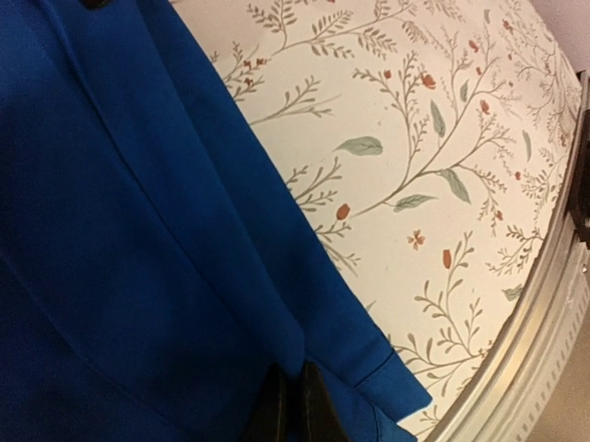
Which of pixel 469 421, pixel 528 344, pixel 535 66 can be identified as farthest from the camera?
pixel 535 66

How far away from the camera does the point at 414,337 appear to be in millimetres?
148

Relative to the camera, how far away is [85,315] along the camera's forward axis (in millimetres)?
105

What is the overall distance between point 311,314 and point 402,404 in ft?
0.242

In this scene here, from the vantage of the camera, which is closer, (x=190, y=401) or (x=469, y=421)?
(x=190, y=401)

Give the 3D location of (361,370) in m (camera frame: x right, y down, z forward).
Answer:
(0.032, 0.070, 0.128)

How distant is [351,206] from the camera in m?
0.144

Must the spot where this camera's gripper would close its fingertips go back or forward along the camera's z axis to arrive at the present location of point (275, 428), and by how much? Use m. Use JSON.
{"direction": "back", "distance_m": 0.034}

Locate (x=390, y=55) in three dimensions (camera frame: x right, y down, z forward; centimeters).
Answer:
(5.8, -9.5, 16.3)

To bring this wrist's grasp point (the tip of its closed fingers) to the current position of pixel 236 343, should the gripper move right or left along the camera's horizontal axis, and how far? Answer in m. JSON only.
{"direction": "left", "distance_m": 0.023}

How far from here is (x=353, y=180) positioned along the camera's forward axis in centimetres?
14.6

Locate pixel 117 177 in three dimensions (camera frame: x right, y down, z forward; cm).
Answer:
(-7.3, -1.6, 11.7)

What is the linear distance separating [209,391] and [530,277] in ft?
0.747

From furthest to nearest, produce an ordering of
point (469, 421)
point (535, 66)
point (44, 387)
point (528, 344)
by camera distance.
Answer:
point (535, 66) → point (528, 344) → point (469, 421) → point (44, 387)

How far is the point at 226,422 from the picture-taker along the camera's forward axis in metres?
0.110

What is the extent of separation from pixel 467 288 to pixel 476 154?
0.085m

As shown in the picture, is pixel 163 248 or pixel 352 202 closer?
pixel 163 248

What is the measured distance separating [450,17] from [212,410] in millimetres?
296

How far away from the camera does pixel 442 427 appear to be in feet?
0.493

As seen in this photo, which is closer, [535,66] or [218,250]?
[218,250]

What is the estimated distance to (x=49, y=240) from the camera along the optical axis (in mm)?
102

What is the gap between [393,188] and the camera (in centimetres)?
15.2

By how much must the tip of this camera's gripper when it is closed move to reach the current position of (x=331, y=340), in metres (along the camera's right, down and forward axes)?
(0.016, 0.001, 0.033)

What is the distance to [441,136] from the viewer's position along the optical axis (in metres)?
0.168

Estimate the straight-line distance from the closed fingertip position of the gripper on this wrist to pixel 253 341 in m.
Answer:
0.033

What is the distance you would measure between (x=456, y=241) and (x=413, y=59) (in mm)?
114

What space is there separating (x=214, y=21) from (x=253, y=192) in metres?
0.090
